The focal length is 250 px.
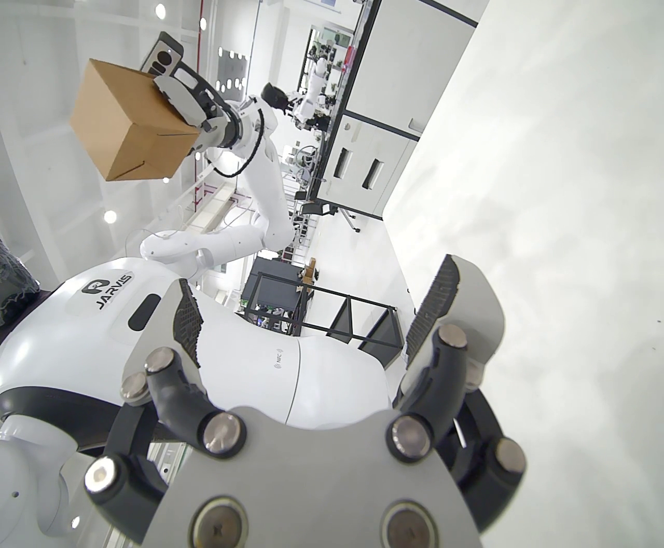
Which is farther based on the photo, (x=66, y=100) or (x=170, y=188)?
(x=170, y=188)

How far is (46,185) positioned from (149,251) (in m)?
5.460

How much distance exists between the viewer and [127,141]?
222 mm

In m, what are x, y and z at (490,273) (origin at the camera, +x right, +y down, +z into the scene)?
(0.239, 0.012, 0.341)

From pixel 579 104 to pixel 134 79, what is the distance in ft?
1.643

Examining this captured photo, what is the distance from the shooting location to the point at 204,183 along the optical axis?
6663 millimetres

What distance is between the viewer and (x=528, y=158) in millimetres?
322

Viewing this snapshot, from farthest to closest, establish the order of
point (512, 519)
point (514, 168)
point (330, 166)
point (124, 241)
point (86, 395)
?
point (124, 241) → point (330, 166) → point (514, 168) → point (86, 395) → point (512, 519)

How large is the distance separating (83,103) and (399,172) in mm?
953

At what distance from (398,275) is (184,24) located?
674.0cm

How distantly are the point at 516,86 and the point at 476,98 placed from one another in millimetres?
109

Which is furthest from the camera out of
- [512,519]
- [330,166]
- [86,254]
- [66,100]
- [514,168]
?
[86,254]

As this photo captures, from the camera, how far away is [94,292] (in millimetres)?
358

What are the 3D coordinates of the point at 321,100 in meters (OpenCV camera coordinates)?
(-0.002, -1.247, 1.846)

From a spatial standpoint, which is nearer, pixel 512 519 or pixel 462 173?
pixel 512 519

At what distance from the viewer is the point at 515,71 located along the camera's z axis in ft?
1.239

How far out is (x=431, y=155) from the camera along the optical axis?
1.951ft

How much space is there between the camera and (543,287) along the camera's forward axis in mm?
264

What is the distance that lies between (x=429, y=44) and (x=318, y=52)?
57.44 inches

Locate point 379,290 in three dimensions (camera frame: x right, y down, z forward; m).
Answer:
(0.565, 0.246, 2.456)

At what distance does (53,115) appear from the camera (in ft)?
11.673

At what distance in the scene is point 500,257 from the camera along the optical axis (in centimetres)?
33.2

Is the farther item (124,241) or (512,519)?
(124,241)
